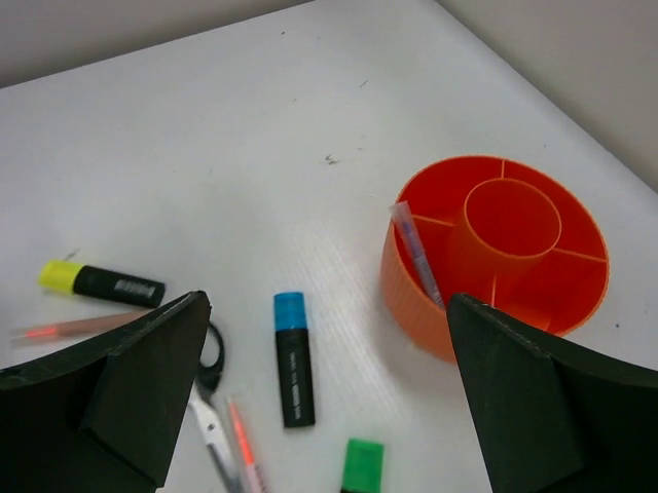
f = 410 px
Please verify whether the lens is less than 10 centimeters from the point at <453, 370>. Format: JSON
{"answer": false}
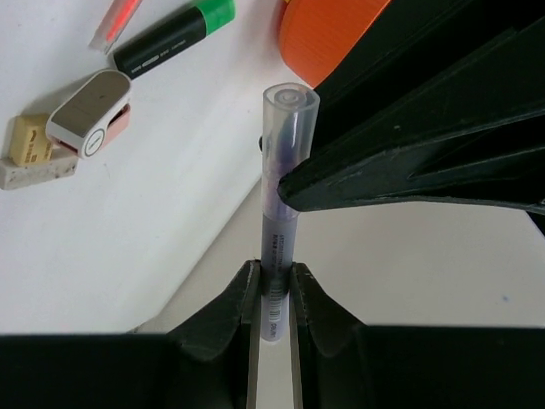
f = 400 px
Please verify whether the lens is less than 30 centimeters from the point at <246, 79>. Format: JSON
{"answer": false}
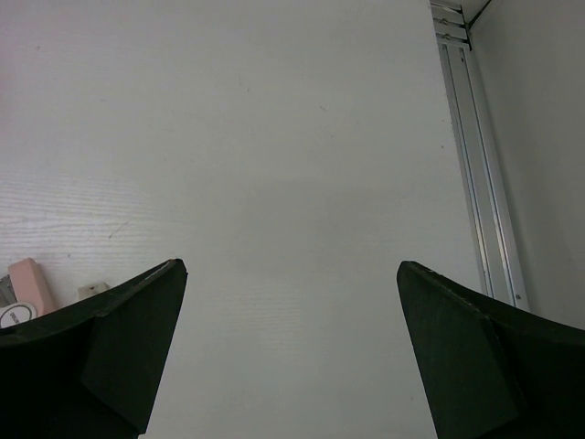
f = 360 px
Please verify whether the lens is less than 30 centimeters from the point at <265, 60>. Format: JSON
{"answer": false}
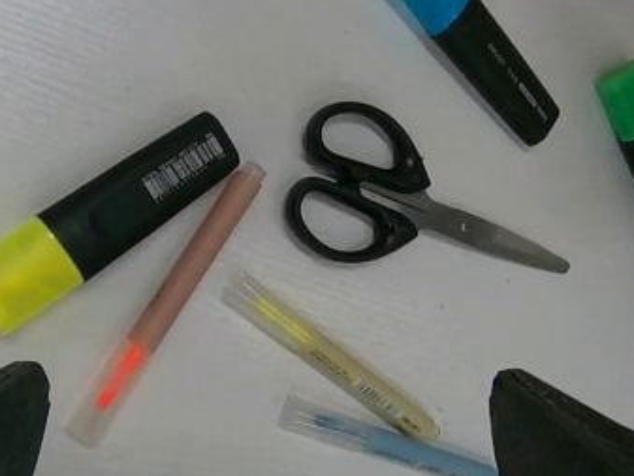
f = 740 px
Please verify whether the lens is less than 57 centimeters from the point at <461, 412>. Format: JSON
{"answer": true}
